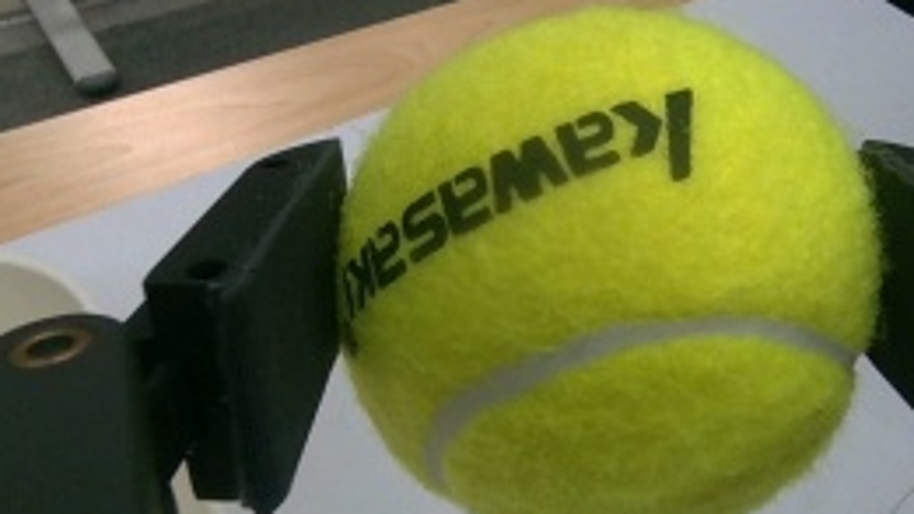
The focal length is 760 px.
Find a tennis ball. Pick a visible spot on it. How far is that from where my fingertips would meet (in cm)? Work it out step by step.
Where the fingertips would meet: at (583, 226), depth ≈ 10.8 cm
Tennis ball: at (607, 239), depth ≈ 7.7 cm
Ahead = object depth - fingertip depth = 7.7 - 10.8 = -3.1 cm
Right of the fingertips ≈ 0.1 cm
Down from the fingertips ≈ 0.3 cm
Distance = √(ahead² + right² + down²) = √((-3.1)² + 0.1² + 0.3²) = 3.1 cm
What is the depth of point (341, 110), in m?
0.434
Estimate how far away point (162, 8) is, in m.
1.630
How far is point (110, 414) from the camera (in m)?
0.064
